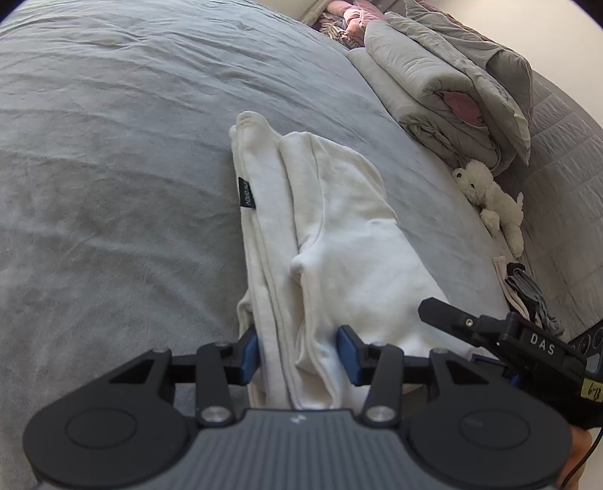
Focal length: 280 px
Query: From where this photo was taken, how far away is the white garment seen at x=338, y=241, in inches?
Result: roughly 8 in
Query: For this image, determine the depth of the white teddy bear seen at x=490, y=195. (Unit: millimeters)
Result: roughly 591 mm
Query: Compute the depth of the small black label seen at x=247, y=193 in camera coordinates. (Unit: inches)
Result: roughly 7 in
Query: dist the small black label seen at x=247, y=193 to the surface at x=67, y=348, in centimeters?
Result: roughly 14 cm
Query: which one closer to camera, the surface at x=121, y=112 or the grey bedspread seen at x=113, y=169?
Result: the grey bedspread seen at x=113, y=169
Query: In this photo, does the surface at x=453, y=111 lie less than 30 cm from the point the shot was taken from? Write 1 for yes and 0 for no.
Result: 0
